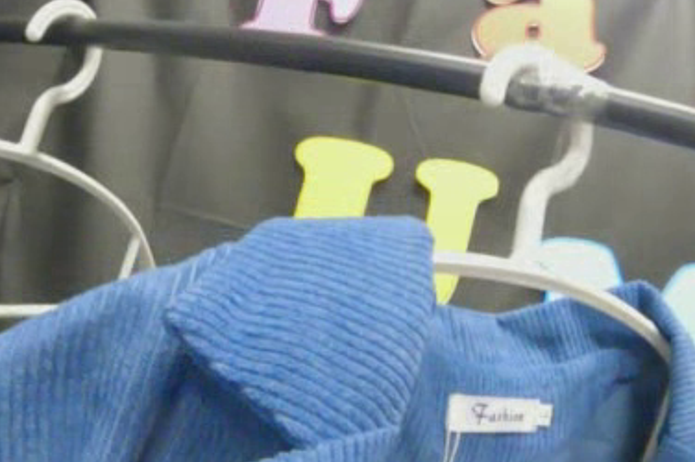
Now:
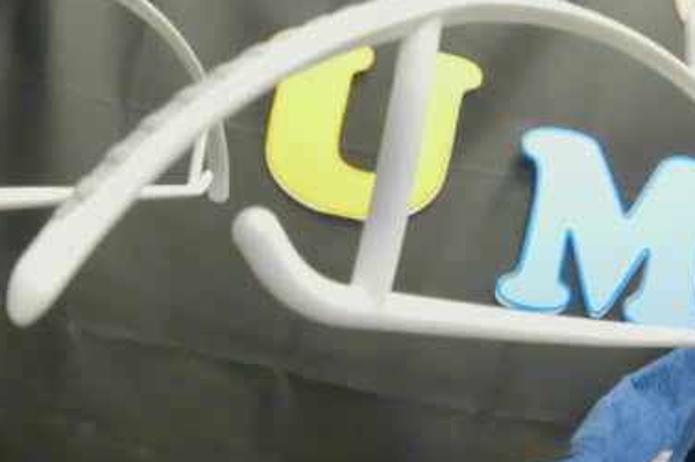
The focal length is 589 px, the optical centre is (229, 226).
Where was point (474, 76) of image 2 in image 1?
[490, 185]
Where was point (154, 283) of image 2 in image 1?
hidden
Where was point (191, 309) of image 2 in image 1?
hidden
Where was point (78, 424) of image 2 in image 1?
out of view
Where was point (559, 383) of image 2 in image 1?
out of view
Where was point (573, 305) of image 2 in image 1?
hidden
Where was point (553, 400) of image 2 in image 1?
out of view
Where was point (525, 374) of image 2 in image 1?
out of view
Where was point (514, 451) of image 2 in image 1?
out of view
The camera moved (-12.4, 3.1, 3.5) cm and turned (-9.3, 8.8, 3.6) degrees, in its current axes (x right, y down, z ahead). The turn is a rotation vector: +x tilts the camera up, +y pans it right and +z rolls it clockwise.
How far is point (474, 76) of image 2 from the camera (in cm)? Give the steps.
In image 1: (490, 185)
Lens distortion: too large to triangulate
Depth ≈ 84.9 cm
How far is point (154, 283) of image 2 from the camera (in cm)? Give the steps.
In image 1: hidden, so can't triangulate
Depth ≈ 89.6 cm
